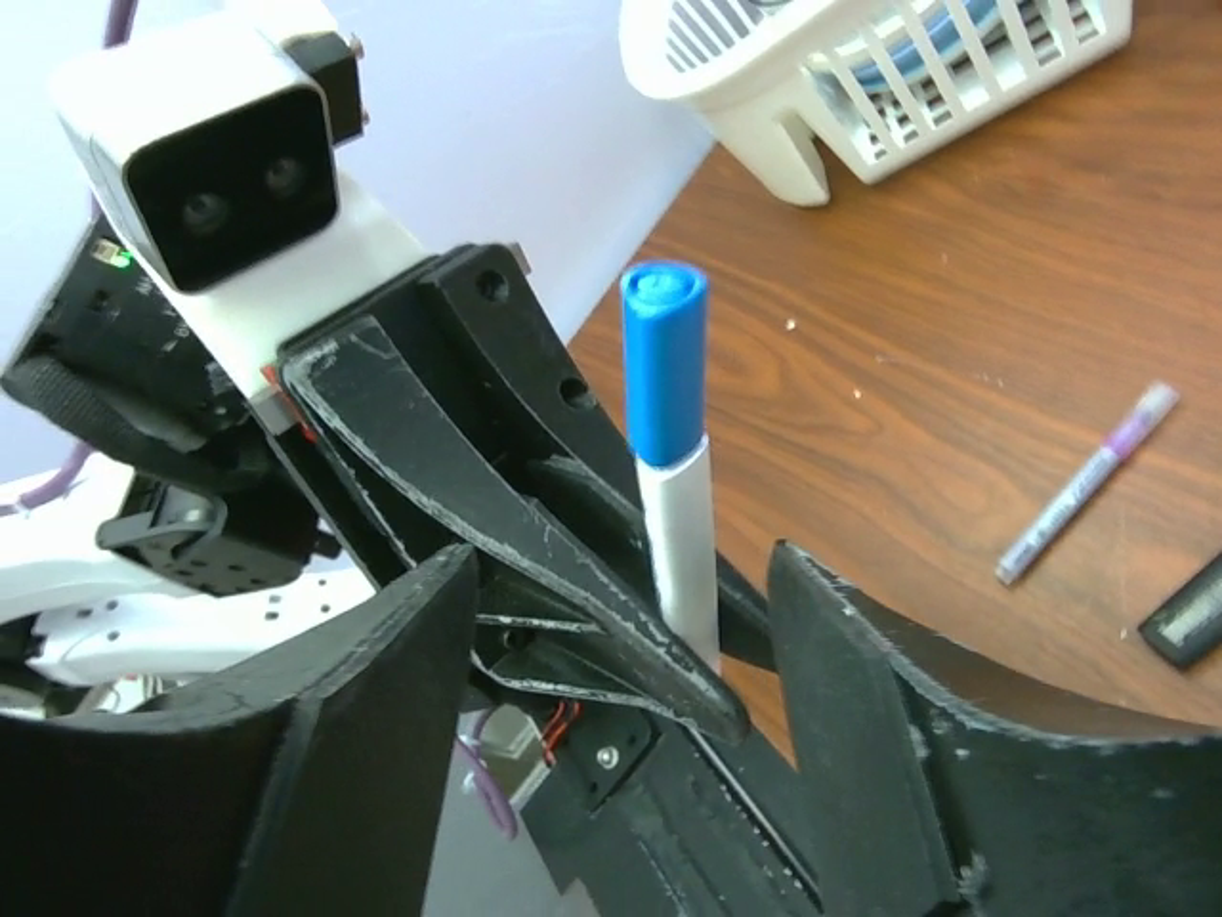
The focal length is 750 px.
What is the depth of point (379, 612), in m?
0.105
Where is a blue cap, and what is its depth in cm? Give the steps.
Location: (663, 295)
Edge pixels: (625, 364), (703, 364)
Apparent size = 703 - 625 = 78 px
Actual size ~ 1.1 cm
Distance = focal length * actual size / apparent size = 750 * 1.1 / 78 = 10.6 cm
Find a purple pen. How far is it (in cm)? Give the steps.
Location: (1159, 396)
Edge pixels: (1001, 581), (1170, 387)
Apparent size = sqrt((1170 - 1001)**2 + (581 - 387)**2) = 257 px
Actual size ~ 12.0 cm
Distance = focal length * actual size / apparent size = 750 * 12.0 / 257 = 35.0 cm
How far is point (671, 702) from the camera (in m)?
0.163
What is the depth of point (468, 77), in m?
0.601
